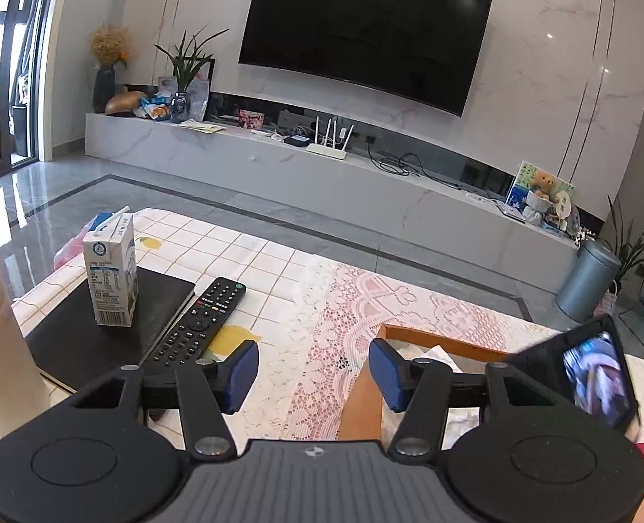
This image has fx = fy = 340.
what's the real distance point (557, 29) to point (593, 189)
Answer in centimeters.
The distance is about 97.2 cm.
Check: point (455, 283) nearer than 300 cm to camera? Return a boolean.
True
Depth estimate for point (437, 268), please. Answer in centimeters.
The depth is 156.5 cm.
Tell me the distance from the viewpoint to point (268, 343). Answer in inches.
It's roughly 14.9 in from the lens.
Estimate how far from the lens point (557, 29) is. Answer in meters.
Roughly 1.202 m from the viewpoint.
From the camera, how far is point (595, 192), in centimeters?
Approximately 156.6 cm.
